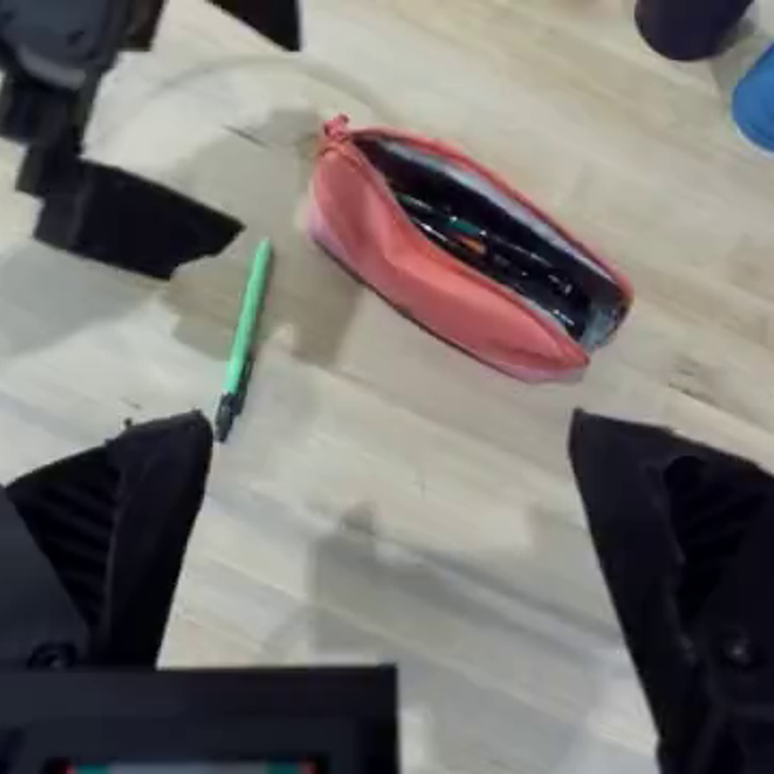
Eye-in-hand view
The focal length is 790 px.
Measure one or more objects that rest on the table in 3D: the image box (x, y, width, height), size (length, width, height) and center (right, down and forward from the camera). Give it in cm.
1. pink pencil case: [307, 116, 325, 267]; [22.0, 9.1, 9.1]; [4.4, -8.1, 52.0] cm

